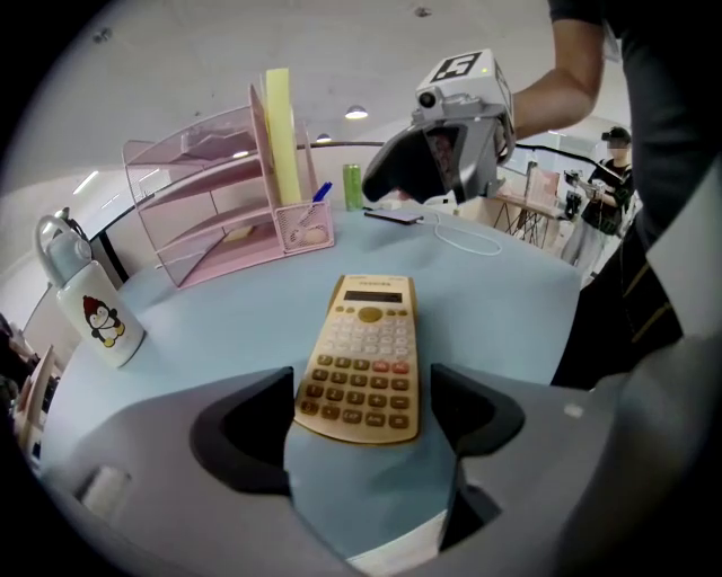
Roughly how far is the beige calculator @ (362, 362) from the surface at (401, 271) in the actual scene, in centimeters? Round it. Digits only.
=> 15
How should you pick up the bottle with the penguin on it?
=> Grip it around the body and keep it upright in case there is liquid inside.
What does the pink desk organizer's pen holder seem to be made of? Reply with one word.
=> Metal
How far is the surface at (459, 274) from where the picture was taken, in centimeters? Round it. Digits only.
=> 22
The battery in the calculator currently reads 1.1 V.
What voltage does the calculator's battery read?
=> The calculator's battery reads 1.1 V.
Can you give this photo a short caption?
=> Gripper reaching for a desktop calculator
